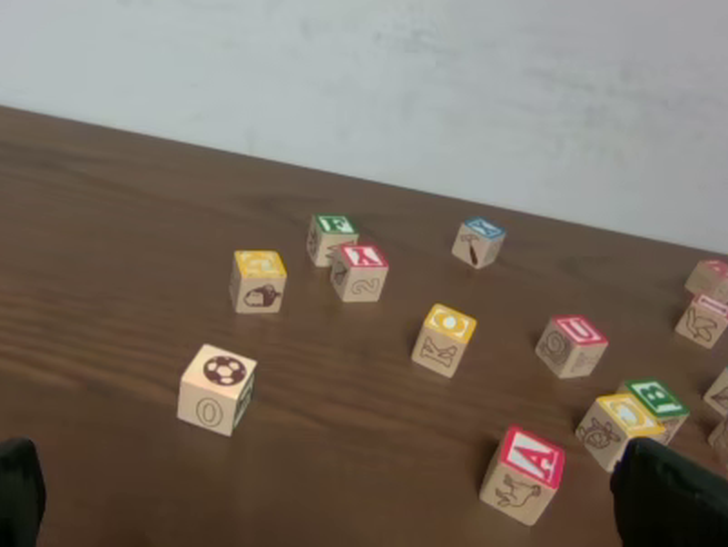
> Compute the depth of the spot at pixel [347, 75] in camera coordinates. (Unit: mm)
Roughly 564mm.
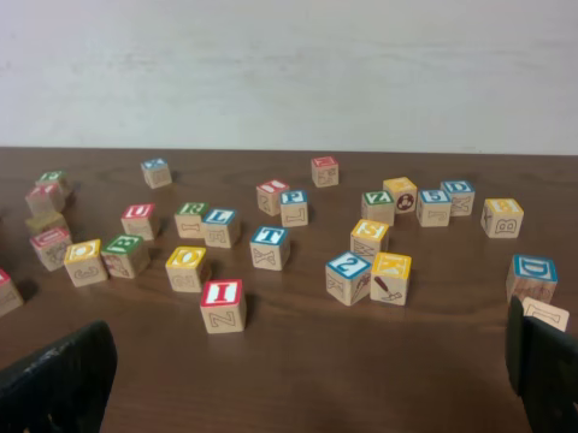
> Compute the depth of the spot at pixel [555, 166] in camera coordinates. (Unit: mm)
Roughly 512mm.
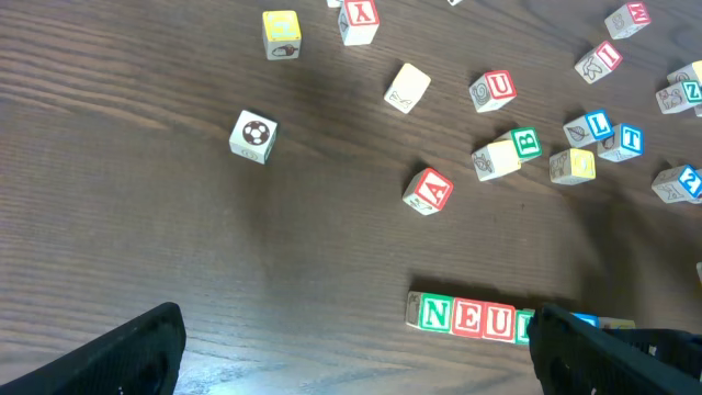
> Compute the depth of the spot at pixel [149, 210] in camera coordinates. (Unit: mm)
Roughly 288mm.
